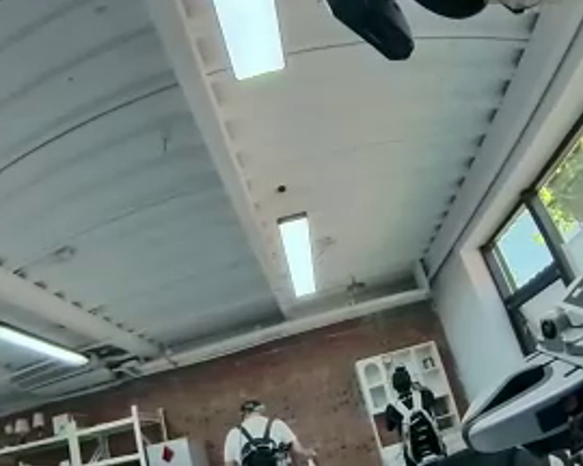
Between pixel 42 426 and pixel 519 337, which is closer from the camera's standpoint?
pixel 519 337

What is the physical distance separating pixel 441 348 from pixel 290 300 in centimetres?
153.1

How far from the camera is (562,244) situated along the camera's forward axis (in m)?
1.603

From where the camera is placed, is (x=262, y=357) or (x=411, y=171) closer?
(x=411, y=171)

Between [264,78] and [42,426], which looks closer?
[264,78]

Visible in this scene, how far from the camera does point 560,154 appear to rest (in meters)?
1.523

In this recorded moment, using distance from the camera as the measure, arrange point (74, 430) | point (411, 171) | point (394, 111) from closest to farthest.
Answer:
point (394, 111)
point (411, 171)
point (74, 430)

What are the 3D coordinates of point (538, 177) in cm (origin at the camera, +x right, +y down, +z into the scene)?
(143.6, -42.8, 173.4)

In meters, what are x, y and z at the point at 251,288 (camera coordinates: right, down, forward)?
(-0.330, 0.436, 2.668)

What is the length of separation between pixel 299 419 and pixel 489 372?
1.706 m

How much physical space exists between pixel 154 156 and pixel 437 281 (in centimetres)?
252.0

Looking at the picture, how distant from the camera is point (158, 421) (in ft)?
8.410

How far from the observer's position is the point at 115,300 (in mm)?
2270

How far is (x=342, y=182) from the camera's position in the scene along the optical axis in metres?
1.870

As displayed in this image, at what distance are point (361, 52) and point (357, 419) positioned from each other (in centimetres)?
267.0

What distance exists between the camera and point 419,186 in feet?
6.652

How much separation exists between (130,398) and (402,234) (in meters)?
2.937

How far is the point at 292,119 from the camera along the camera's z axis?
4.792 ft

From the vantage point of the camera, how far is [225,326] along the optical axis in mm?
3085

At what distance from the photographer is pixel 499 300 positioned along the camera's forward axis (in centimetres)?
218.8

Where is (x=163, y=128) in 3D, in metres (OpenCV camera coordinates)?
(-0.501, -0.431, 1.333)

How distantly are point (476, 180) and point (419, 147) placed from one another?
19.62 inches

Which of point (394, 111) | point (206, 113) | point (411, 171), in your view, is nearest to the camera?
point (206, 113)
